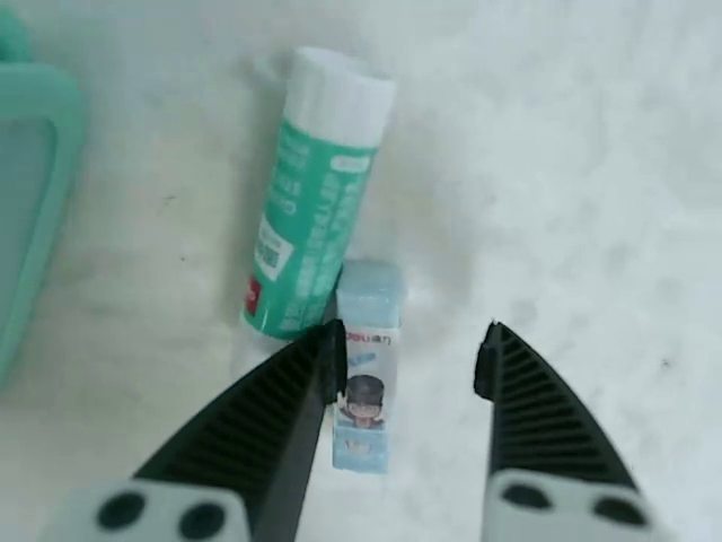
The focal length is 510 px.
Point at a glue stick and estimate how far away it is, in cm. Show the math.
Position in the image: (311, 243)
Endpoints: (262, 210), (353, 229)
Size in the image = √((353 - 262)² + (229 - 210)²) = 93 px
Real size ≈ 2.2 cm
Depth = focal length × real size / size in the image = 510 × 2.2 / 93 = 12.1 cm
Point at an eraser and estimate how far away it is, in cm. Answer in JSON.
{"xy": [363, 390], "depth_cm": 13.4}
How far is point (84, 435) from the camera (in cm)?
17.5
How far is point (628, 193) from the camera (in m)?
0.125
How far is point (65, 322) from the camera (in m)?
0.152
